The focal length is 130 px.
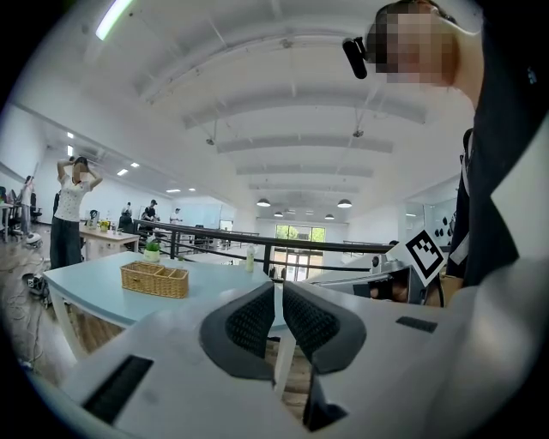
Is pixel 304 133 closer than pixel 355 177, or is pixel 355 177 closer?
pixel 304 133

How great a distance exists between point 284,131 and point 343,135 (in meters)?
1.57

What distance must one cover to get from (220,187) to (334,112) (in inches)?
167.72

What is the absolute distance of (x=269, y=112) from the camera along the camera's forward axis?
2.50 metres

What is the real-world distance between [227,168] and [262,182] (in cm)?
164.9

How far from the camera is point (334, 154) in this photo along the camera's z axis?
11.871ft

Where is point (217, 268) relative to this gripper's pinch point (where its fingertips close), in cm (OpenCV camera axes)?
(-45.7, 32.5, 79.1)

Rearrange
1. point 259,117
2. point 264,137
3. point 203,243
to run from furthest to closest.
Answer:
point 203,243, point 264,137, point 259,117

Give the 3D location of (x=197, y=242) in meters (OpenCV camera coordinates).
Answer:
(-2.731, 0.805, 4.060)

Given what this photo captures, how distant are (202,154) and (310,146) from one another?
3.24 meters

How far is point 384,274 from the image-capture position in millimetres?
127

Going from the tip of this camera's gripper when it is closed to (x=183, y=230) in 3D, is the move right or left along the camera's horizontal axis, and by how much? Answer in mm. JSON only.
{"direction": "left", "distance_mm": 1233}

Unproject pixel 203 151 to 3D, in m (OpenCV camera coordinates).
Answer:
(-2.260, -2.100, 3.454)

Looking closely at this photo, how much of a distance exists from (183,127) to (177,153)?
738mm

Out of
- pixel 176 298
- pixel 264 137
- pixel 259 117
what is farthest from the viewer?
pixel 264 137

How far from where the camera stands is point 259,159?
4.32 m

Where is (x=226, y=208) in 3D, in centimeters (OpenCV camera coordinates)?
(-233.3, -48.0, 584.9)

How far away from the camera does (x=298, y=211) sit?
21.254 feet

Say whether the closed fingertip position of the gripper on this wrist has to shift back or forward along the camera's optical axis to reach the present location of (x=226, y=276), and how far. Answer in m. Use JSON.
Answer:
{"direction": "forward", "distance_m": 0.665}

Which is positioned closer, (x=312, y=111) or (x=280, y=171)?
(x=312, y=111)

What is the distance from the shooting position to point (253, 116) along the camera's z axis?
2614 millimetres

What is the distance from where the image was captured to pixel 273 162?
14.715ft

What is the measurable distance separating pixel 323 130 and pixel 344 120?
1.948ft

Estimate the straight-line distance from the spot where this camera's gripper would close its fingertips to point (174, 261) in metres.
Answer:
1.11

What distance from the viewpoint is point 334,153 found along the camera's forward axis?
11.623 feet

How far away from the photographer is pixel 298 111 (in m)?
2.39
